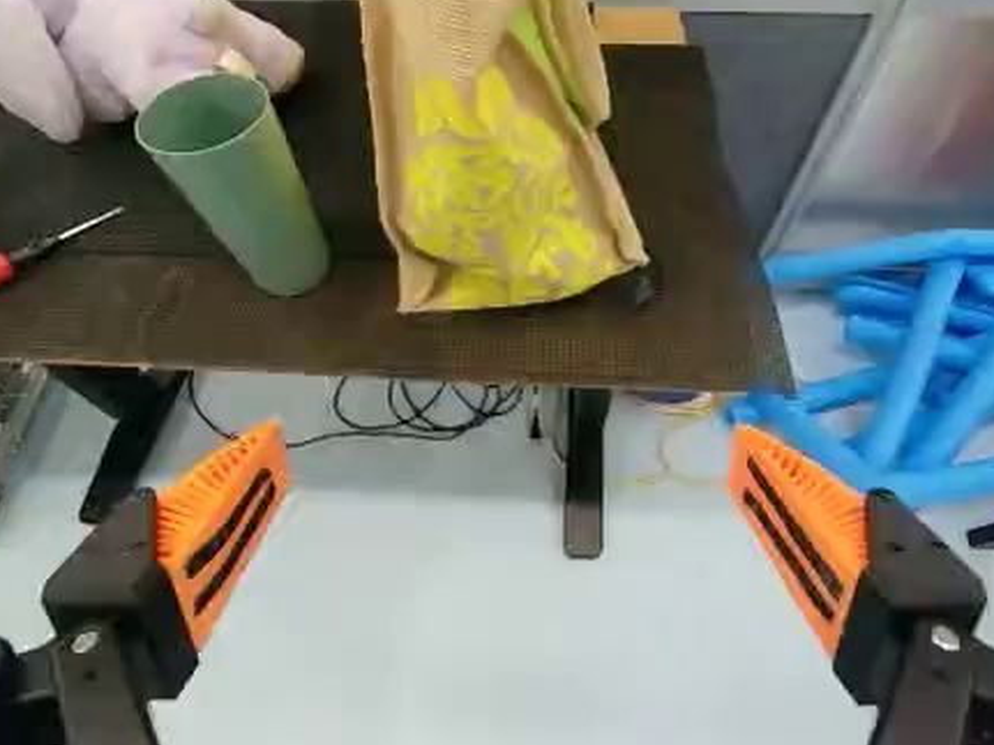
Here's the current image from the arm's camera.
- how wide would u say the green cup at (x=234, y=187) is
Roughly is fine.
- 84 mm
- Identify whichever of the bag at (x=503, y=151) and the green cup at (x=234, y=187) lies farther from the camera.
- the green cup
- How far does the bag at (x=503, y=151) sit from the green cup at (x=234, y=187)? Roughly is fine.
- 202 mm
